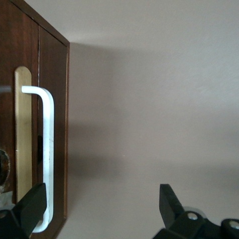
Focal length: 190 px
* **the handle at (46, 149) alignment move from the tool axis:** 6.4 centimetres to the left; 2.8 centimetres up.
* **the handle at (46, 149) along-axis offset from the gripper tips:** 4.6 centimetres.
